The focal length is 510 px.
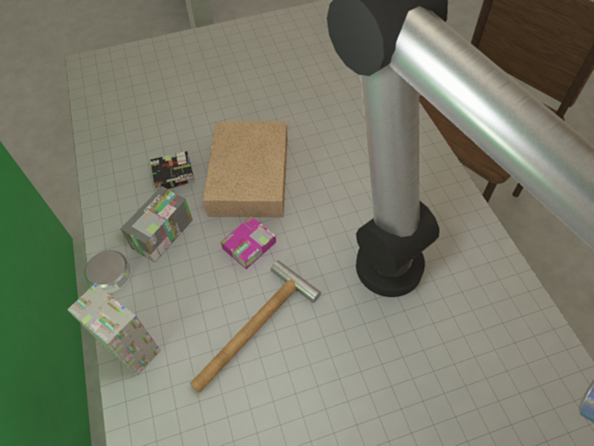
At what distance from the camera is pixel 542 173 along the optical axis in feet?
1.76

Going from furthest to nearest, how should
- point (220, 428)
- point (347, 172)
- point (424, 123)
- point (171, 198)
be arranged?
point (424, 123)
point (347, 172)
point (171, 198)
point (220, 428)

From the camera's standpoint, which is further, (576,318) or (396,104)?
(576,318)

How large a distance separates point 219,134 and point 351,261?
425 mm

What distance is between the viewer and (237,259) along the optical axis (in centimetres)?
103.5

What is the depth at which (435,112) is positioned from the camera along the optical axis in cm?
178.9

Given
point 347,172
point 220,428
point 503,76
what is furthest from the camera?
point 347,172

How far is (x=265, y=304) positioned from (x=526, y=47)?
1340 mm

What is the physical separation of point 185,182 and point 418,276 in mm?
557

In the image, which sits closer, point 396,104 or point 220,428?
point 396,104

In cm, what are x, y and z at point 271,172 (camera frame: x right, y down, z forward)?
(-5.6, -10.9, 109.6)

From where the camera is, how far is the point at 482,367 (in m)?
0.91

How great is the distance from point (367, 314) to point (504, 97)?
0.53 m

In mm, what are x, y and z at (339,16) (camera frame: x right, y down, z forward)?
(53, -254, 622)

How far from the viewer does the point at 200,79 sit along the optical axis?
53.63 inches

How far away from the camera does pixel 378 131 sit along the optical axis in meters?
0.72

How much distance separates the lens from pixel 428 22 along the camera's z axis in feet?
1.93

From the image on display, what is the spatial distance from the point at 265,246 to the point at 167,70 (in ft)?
2.13

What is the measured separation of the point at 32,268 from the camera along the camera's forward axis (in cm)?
156.3

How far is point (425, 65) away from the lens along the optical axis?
0.58 meters

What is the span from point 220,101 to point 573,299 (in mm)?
1475

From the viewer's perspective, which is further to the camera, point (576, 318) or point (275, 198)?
point (576, 318)

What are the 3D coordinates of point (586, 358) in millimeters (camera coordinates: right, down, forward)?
(525, 245, 915)
